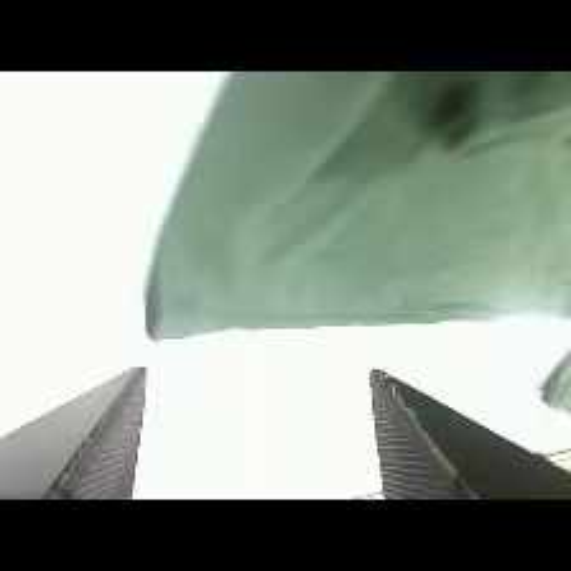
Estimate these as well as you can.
[request] What's the depth of the surface at [31, 271] in this frame?
[reply] Around 0.241 meters
[request] What's the depth of the surface at [455, 340] in this frame?
[reply] Around 0.428 meters
[request] What's the depth of the surface at [312, 345] in this frame?
[reply] Around 0.352 meters
[request] What's the depth of the surface at [197, 271] in this frame?
[reply] Around 0.282 meters
